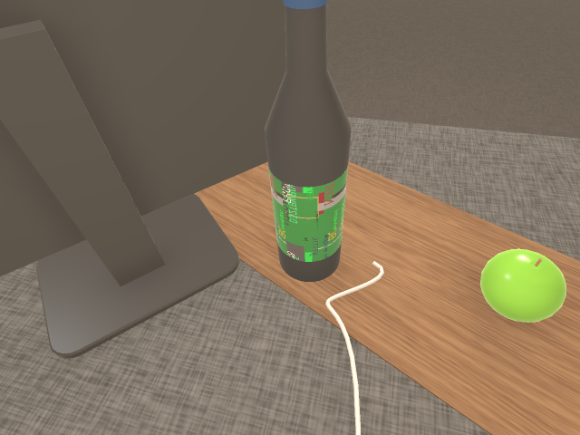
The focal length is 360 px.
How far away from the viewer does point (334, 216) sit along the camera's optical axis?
354 millimetres

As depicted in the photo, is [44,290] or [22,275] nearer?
[44,290]

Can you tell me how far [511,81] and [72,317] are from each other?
2.416 m

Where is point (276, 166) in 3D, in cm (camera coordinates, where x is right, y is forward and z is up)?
(-1.1, 31.3, 4.5)

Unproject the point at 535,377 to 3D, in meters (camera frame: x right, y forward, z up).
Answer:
(0.232, 0.338, -0.151)

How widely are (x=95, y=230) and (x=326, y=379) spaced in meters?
0.271

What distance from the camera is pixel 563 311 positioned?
15.06 inches

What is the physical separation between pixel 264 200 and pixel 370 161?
18.7 cm

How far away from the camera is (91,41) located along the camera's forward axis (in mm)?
283

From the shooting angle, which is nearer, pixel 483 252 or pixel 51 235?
pixel 51 235

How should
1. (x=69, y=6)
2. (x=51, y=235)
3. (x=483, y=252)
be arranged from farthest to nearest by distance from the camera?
(x=483, y=252) → (x=51, y=235) → (x=69, y=6)

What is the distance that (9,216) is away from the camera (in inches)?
12.94

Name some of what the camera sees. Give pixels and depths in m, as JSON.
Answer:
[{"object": "monitor", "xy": [159, 133], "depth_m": 0.361}]

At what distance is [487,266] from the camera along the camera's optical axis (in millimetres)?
374

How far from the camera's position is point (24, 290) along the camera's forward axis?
0.438 meters

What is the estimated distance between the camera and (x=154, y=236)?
0.471 metres

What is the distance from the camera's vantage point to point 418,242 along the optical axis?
1.495 feet

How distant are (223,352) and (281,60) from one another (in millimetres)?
316
